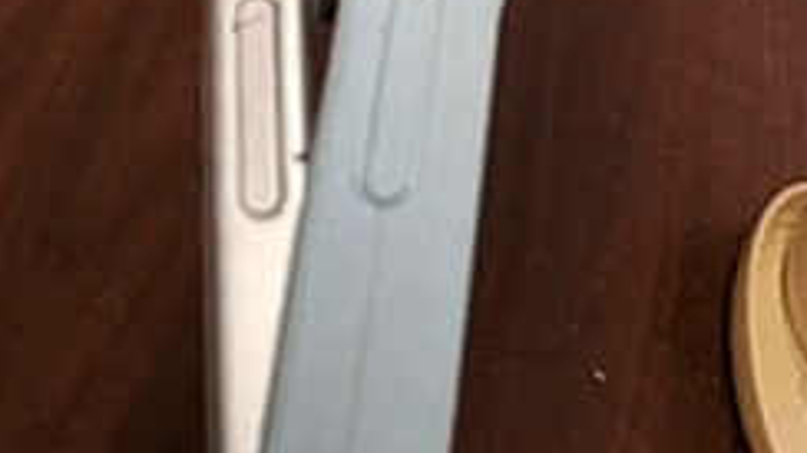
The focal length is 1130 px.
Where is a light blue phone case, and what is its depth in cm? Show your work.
Location: (372, 335)
Edge pixels: (272, 401), (449, 420)
Size in the image = sqrt((449 - 272)^2 + (420 - 401)^2) = 178 px
Real size: about 1.1 cm
Distance from the camera = focal length * real size / size in the image = 1130 * 1.1 / 178 = 7.0 cm
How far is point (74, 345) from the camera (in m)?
0.310
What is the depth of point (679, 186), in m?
0.490
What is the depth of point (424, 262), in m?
0.070
